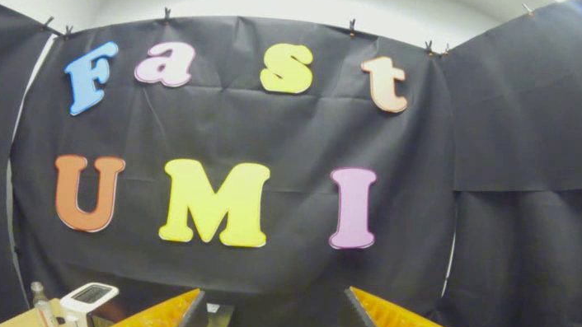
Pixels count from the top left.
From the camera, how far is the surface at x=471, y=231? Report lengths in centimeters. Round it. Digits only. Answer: 75
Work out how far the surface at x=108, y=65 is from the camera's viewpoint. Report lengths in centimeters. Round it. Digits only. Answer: 82
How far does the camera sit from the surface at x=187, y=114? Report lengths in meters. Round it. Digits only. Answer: 0.85
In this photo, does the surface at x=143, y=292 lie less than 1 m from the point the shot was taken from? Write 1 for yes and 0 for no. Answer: 1
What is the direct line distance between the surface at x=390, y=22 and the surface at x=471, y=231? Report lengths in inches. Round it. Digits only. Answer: 42
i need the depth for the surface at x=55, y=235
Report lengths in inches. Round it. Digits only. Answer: 26
